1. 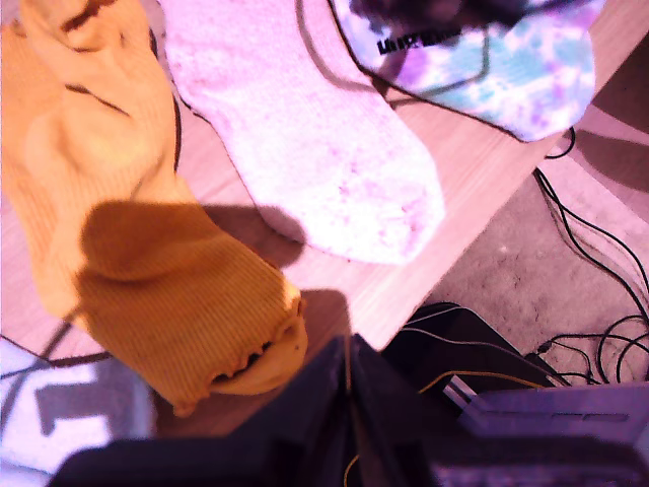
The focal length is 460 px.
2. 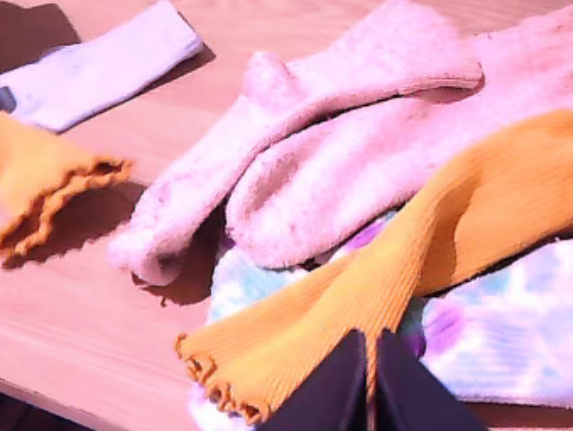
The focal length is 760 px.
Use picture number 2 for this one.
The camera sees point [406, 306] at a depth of 28.4 cm.
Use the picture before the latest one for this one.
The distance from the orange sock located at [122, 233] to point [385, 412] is 15.4 cm.
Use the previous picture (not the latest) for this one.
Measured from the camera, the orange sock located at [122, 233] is 19.8 cm away.
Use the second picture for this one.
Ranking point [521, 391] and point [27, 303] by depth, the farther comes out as point [27, 303].
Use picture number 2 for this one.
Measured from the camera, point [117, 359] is 34.2 cm away.
